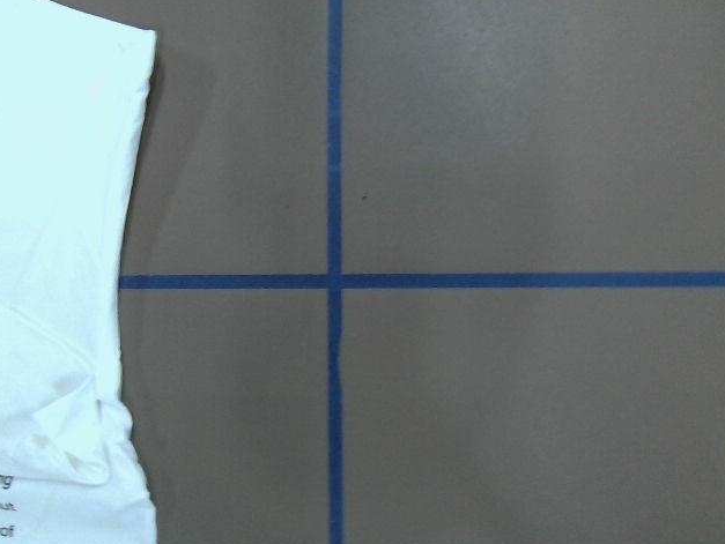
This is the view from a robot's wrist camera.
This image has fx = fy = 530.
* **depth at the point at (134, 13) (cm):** 38.8
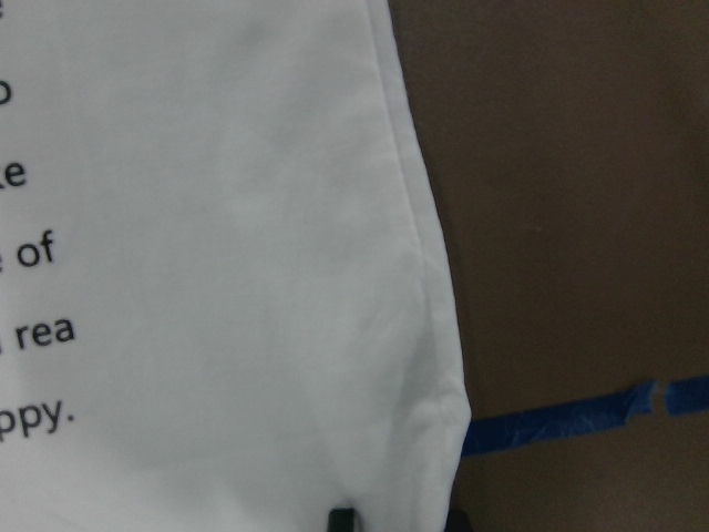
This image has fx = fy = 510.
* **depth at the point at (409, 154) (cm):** 14.3
